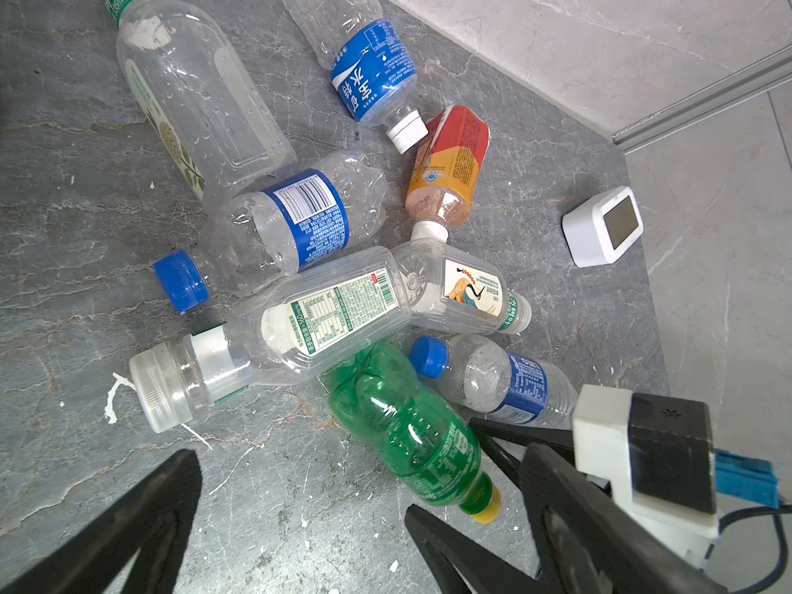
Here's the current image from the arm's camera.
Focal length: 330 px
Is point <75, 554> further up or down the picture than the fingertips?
down
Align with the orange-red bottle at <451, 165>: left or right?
right
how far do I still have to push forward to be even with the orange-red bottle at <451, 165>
9.2 inches
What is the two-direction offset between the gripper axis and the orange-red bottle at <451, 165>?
3.1 inches right; 1.7 inches up
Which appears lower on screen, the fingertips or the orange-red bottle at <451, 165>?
the fingertips
